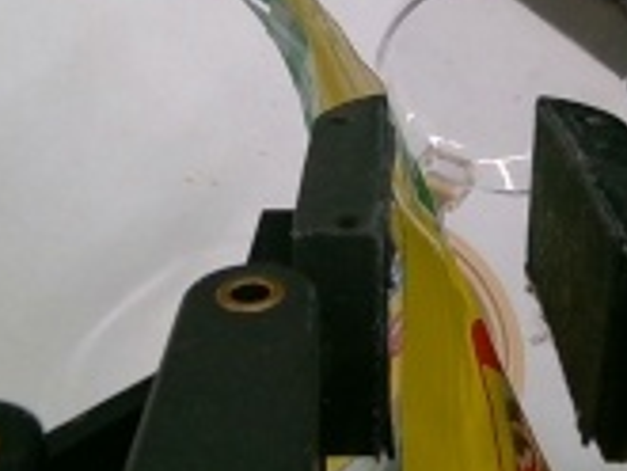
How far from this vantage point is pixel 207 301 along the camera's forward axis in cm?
7.4

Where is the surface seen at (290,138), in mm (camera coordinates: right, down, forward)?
(-9, -43, 360)

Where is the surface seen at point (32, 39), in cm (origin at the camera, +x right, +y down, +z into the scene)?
(-11.3, -8.0, 33.6)

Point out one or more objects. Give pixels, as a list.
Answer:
- clear lid (526, 58)

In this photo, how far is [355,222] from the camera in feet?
0.263

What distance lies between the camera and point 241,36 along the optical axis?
373 millimetres

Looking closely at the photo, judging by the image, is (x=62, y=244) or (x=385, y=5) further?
(x=385, y=5)

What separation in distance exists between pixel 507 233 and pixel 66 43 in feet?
0.689

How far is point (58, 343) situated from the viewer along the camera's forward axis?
0.293 meters

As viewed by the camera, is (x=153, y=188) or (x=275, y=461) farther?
(x=153, y=188)

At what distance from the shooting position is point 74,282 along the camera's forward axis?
30.3 cm

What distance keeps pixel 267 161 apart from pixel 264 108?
2.7 cm

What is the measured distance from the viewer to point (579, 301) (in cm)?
8.6

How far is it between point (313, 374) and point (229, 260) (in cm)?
26.5

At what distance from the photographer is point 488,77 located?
221 mm

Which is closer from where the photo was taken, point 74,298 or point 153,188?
point 74,298

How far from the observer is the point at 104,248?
12.28 inches

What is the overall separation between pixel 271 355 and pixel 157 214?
0.868 ft
